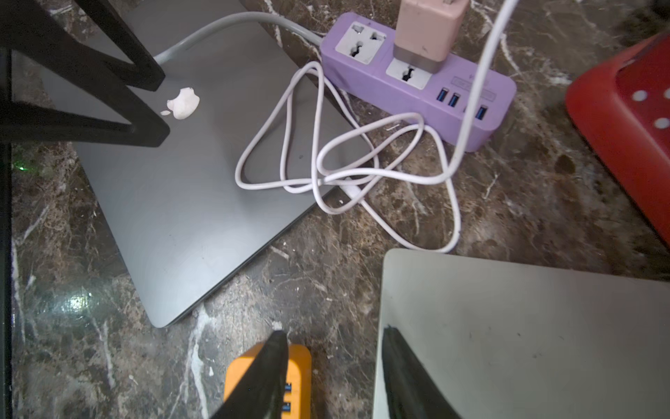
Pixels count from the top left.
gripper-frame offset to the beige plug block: 2.4 inches to the right, then 4.8 inches up, then 5.0 inches forward.
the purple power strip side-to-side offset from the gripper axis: 0.9 inches to the right.
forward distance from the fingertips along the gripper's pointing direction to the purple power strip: 6.4 inches.
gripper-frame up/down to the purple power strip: 3.5 inches up.
